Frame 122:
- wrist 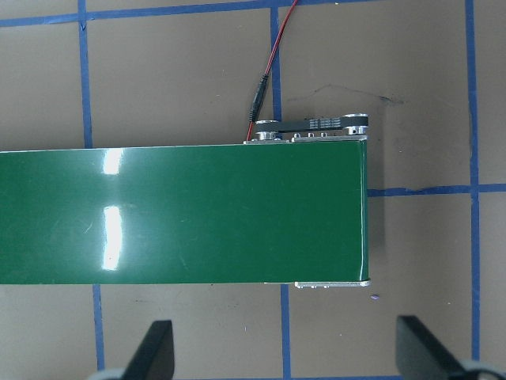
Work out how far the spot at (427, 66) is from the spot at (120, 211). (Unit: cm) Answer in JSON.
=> {"result_cm": 40.0}
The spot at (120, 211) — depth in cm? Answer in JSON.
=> {"result_cm": 40.1}
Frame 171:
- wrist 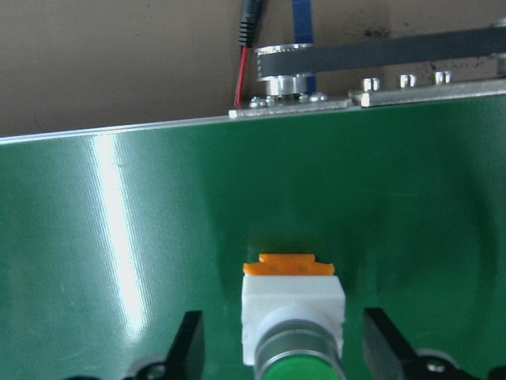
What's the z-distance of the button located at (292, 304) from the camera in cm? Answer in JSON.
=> {"result_cm": 14.4}
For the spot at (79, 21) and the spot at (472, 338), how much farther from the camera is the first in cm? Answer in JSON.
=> {"result_cm": 3.0}
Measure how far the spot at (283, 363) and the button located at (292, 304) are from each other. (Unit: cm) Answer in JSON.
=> {"result_cm": 2.5}
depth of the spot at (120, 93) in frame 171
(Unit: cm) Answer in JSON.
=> {"result_cm": 21.2}
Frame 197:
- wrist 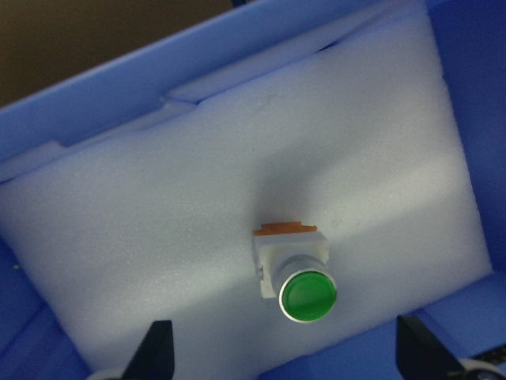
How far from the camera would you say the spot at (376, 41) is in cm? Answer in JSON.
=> {"result_cm": 23.0}
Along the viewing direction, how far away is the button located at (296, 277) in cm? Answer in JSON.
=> {"result_cm": 18.4}
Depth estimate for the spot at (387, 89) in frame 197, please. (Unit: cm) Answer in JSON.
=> {"result_cm": 23.8}
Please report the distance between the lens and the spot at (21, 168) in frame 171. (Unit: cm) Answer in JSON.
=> {"result_cm": 15.7}
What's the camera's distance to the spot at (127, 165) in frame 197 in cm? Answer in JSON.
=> {"result_cm": 23.3}
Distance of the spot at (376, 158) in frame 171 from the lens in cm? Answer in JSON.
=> {"result_cm": 15.0}
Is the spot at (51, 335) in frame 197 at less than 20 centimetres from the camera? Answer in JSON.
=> {"result": false}
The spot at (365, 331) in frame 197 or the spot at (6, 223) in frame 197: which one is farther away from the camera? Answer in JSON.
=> {"result": "spot at (365, 331) in frame 197"}
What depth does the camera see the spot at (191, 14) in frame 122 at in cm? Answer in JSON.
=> {"result_cm": 45.3}
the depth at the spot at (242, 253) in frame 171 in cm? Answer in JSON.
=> {"result_cm": 16.4}
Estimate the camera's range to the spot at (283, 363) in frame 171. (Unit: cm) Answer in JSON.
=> {"result_cm": 12.4}
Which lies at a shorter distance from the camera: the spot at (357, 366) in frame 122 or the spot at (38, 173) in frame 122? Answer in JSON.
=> {"result": "spot at (38, 173) in frame 122"}
